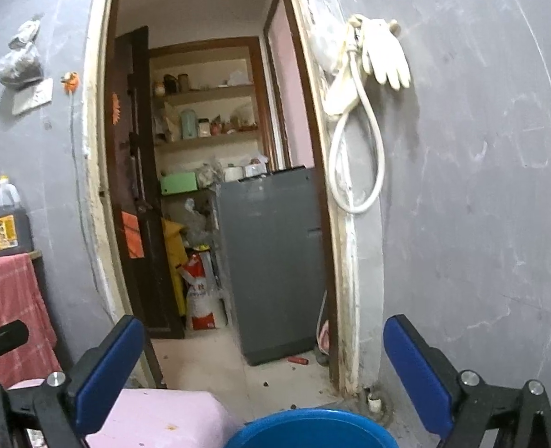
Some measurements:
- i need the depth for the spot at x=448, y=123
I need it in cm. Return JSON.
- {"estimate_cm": 48.1}
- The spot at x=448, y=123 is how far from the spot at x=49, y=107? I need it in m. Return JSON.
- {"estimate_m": 1.076}
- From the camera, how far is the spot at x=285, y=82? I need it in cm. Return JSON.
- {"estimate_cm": 164.1}
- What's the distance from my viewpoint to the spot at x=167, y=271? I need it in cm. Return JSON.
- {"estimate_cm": 151.4}
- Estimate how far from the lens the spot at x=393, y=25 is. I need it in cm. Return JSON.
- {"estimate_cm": 52.9}
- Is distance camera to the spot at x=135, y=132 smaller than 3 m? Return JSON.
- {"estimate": true}
